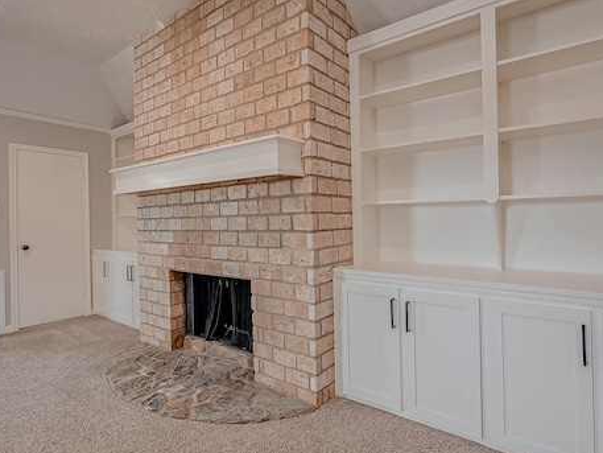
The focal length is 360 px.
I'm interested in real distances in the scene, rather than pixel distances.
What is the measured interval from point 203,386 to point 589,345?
7.21ft

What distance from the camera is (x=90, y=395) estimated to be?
2.55 meters

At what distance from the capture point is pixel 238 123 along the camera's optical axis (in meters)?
2.50

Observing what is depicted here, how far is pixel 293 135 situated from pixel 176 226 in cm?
141

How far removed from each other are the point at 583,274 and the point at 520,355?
2.10 feet

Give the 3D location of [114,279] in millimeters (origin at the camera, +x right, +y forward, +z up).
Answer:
(-2046, 4324, -579)

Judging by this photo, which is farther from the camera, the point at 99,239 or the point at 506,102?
the point at 99,239

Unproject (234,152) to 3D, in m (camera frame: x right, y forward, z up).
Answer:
(-0.39, 2.20, 0.44)

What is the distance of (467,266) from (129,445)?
6.85ft

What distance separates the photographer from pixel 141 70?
3.34 m

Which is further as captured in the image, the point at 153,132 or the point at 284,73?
the point at 153,132

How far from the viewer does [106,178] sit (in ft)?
15.7

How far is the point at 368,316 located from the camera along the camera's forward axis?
2.13 meters

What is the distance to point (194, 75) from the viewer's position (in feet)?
9.31

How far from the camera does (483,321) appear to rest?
1686 millimetres

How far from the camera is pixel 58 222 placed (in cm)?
441

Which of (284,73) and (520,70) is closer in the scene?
(520,70)

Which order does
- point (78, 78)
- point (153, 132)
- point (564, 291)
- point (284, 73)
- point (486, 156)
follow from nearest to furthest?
point (564, 291)
point (486, 156)
point (284, 73)
point (153, 132)
point (78, 78)

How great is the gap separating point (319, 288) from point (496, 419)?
3.66 feet

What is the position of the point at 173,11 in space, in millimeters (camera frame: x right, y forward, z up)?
(-998, 2972, 1717)

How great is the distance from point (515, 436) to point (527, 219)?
1.13 metres

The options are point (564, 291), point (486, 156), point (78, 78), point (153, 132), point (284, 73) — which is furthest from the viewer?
point (78, 78)

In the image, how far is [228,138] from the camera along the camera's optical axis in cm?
256
